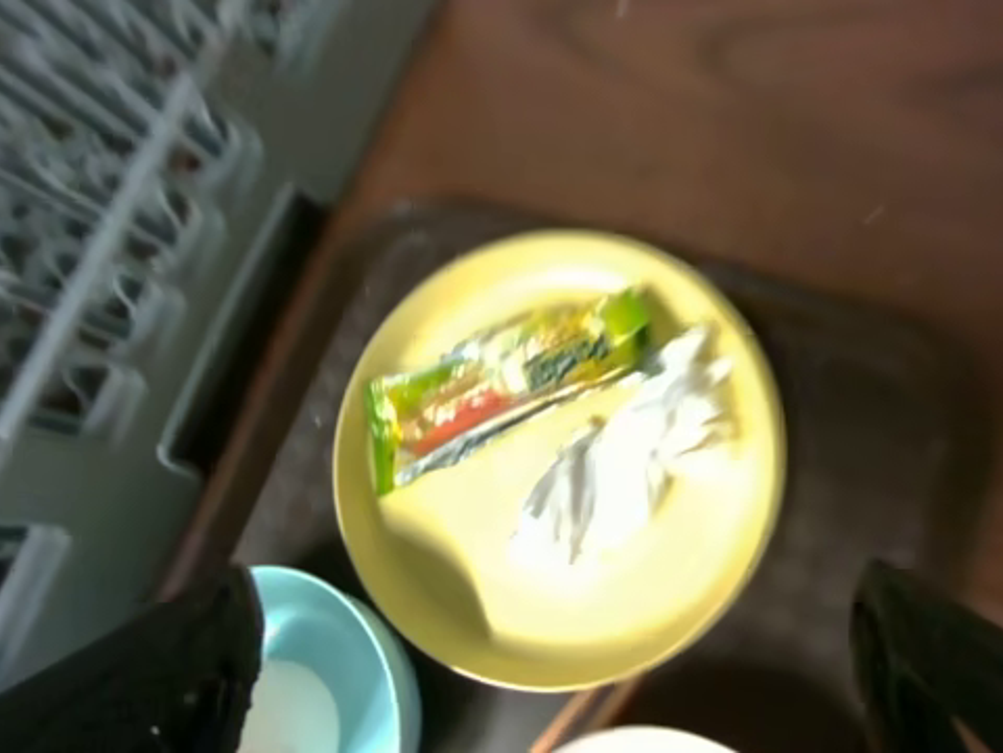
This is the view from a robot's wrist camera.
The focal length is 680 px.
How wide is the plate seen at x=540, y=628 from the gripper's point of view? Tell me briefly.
The plate seen at x=540, y=628: about 7 inches.
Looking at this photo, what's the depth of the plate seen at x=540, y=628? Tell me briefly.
Somewhere near 11 inches.
